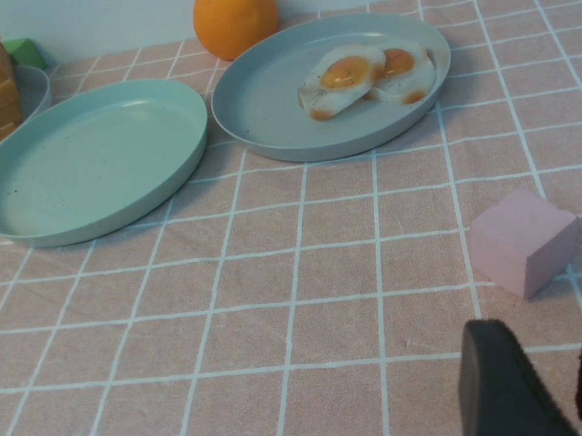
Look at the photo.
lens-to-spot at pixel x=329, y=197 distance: 0.36 meters
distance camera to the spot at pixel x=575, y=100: 0.36 meters
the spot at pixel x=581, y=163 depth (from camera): 0.32 meters
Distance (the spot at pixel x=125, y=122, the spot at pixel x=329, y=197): 0.22 meters
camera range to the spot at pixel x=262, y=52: 0.49 meters
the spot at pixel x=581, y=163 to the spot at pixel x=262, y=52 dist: 0.29 meters
